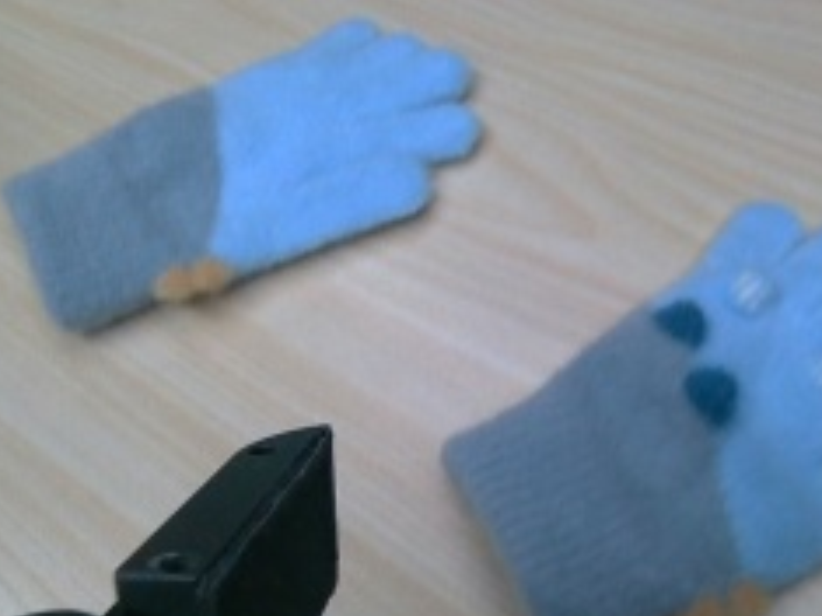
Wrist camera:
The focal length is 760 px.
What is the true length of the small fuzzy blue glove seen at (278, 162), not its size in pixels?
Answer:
~13.3 centimetres
